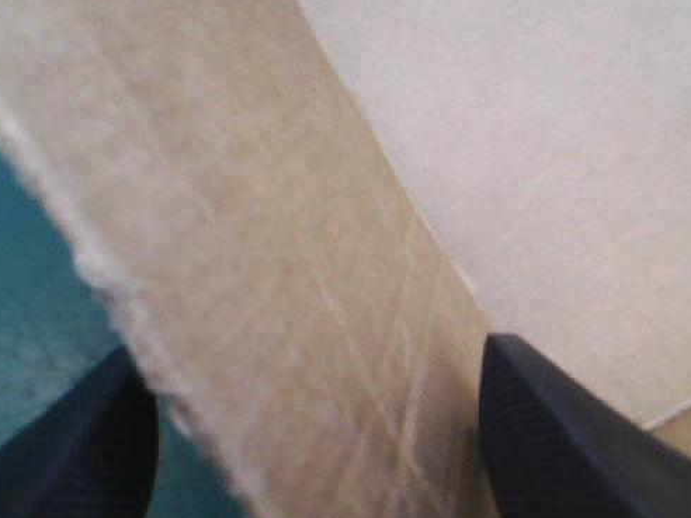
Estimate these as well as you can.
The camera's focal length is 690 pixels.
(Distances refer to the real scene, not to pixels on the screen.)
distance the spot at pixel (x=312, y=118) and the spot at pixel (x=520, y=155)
2.5 in
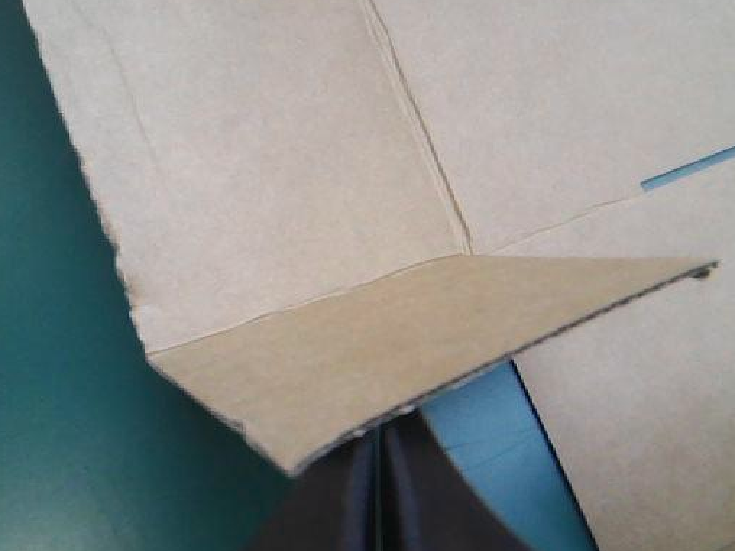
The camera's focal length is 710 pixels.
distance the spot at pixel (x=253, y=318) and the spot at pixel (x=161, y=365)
1.2 in
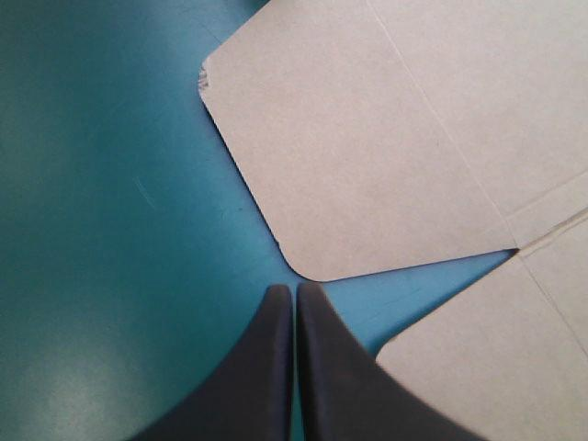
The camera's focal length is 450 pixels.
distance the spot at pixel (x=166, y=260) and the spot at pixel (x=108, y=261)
1.0 in
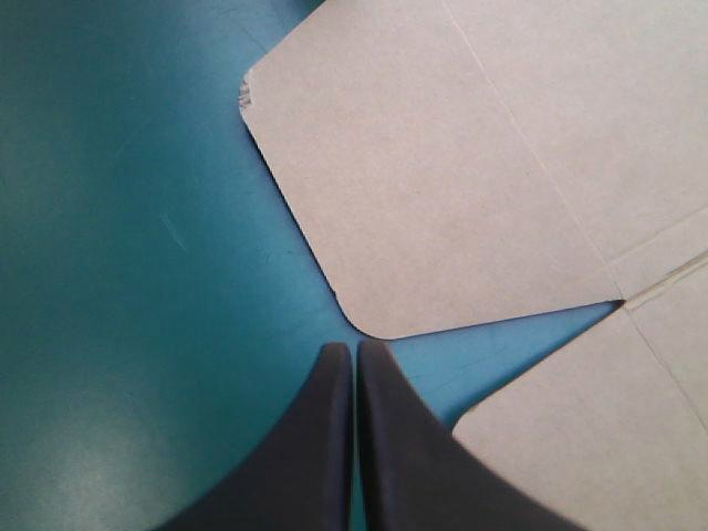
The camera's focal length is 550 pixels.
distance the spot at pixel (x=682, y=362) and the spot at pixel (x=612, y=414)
1.4 in
